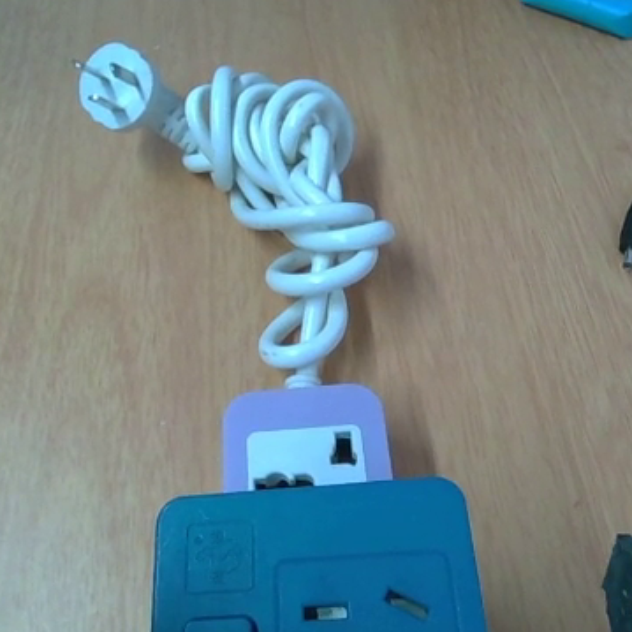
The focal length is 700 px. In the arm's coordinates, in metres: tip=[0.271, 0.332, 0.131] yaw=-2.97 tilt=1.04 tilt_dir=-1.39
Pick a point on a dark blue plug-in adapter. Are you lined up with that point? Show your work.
Dark blue plug-in adapter: at (319, 631)
Spot straight below the gripper: (291, 623)
Offset right in the picture ≈ 0.005 m
Offset up in the picture ≈ -0.002 m
Picture right, in the arm's axes = (cos(yaw), sin(yaw)) = (cos(-2.97), sin(-2.97)) = (-0.985, -0.171)
Picture up, in the arm's axes = (-sin(yaw), cos(yaw)) = (0.171, -0.985)
Move = offset right × picture right + offset up × picture up = 0.005 × (-0.985, -0.171) + (-0.002) × (0.171, -0.985) = (-0.005, 0.001) m
New position = tip + move = (0.271, 0.332) + (-0.005, 0.001) = (0.266, 0.333) m
Length of the move = √((-0.005)² + 0.001²) = 0.005 m
Lined up (within 0.02 m)? 0.005 < 0.02, so yes
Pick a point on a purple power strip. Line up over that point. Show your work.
Purple power strip: at (328, 405)
Spot straight below the gripper: (291, 623)
Offset right in the picture ≈ 0.010 m
Offset up in the picture ≈ 0.073 m
Picture right, in the arm's axes = (cos(yaw), sin(yaw)) = (cos(-2.97), sin(-2.97)) = (-0.985, -0.171)
Picture up, in the arm's axes = (-sin(yaw), cos(yaw)) = (0.171, -0.985)
Move = offset right × picture right + offset up × picture up = 0.010 × (-0.985, -0.171) + 0.073 × (0.171, -0.985) = (0.003, -0.074) m
New position = tip + move = (0.271, 0.332) + (0.003, -0.074) = (0.274, 0.258) m
Length of the move = √(0.003² + (-0.074)²) = 0.074 m
Already lined up (within 0.02 m)? 0.074 ≥ 0.02, so no
